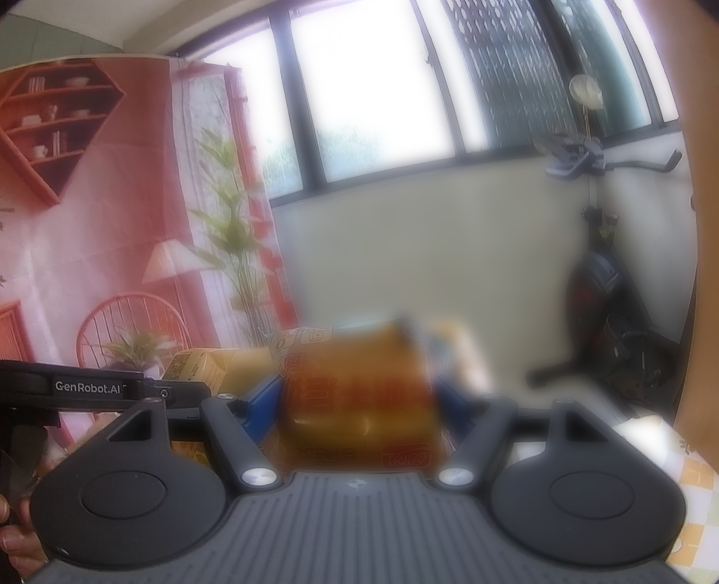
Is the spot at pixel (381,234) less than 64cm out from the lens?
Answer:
No.
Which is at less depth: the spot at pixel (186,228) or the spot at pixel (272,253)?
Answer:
spot at pixel (186,228)
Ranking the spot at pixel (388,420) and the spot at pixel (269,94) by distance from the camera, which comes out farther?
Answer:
spot at pixel (269,94)
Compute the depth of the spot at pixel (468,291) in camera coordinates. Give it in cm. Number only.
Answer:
147
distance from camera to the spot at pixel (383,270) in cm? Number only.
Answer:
151
